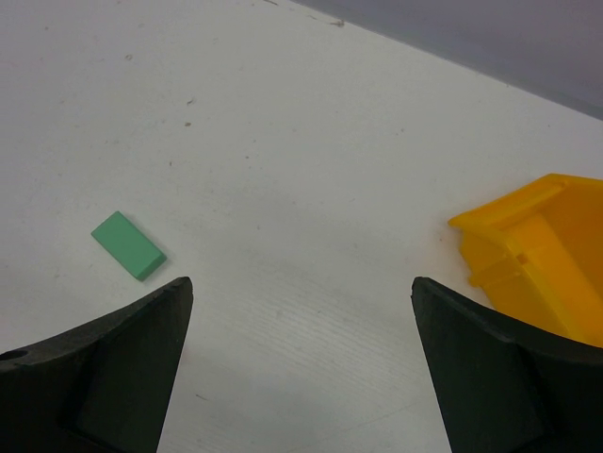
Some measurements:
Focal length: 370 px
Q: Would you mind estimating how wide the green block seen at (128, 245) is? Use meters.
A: 0.029 m
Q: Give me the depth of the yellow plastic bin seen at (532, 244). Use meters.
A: 0.352 m
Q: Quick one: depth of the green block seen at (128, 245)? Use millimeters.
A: 306 mm
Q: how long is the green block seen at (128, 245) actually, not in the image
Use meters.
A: 0.060 m
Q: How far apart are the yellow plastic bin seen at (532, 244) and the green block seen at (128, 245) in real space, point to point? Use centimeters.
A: 36.7 cm
